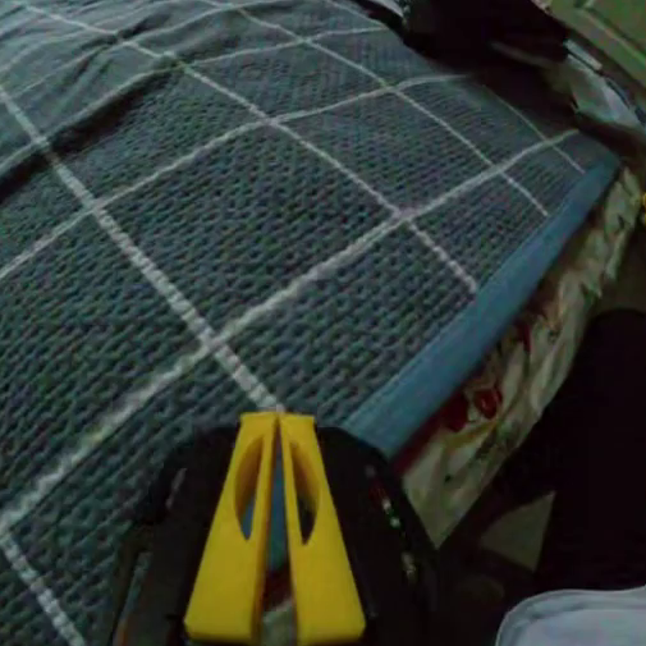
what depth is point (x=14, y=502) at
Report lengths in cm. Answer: 19.0 centimeters
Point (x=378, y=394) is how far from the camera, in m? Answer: 0.281 meters
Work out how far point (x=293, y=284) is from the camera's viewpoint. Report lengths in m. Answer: 0.323 meters
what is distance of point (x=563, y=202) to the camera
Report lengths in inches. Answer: 19.0 inches
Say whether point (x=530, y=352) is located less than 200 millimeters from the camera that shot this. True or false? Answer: False
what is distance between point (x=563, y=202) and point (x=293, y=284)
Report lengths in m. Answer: 0.450 meters
